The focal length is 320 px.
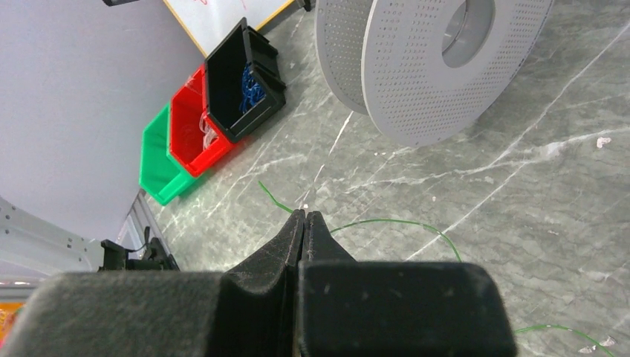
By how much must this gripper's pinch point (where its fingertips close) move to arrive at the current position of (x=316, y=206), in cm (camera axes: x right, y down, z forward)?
(-0.1, 2.0, 28.3)

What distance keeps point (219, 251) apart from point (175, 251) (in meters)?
0.155

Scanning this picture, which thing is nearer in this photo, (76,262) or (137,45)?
(76,262)

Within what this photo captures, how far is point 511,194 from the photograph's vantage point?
0.936 feet

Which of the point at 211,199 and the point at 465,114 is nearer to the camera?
the point at 465,114

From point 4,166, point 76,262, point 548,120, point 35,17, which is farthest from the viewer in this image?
point 4,166

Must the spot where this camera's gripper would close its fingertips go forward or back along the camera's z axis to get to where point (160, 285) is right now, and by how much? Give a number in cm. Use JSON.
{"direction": "back", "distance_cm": 11.6}

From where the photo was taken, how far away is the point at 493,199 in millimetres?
294

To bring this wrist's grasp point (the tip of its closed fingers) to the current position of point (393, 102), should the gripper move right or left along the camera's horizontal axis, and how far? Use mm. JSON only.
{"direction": "right", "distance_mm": 60}

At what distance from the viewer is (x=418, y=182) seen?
34.7 cm

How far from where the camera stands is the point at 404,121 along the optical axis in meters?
0.261

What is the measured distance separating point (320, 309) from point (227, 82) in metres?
0.629

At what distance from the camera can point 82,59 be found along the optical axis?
2.135 ft

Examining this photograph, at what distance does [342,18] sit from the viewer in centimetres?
25.2

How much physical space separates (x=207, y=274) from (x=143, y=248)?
0.794m

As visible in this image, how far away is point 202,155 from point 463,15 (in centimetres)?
47.3

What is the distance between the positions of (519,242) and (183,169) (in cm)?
56.0

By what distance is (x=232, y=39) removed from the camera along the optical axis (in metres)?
0.573

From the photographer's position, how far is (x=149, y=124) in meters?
0.699

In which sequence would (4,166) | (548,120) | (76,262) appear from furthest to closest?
(4,166), (76,262), (548,120)

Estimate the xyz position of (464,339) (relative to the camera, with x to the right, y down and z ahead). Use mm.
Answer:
(13, 15, 29)

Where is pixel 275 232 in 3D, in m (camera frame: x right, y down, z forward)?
(-0.065, 0.080, 0.468)

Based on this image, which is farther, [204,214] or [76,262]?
[204,214]

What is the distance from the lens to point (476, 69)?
0.883ft

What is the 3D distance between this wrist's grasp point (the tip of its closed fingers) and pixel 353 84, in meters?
0.178

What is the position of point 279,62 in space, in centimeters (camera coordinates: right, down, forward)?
(-7.4, -20.7, 58.3)

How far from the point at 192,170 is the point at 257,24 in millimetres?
306
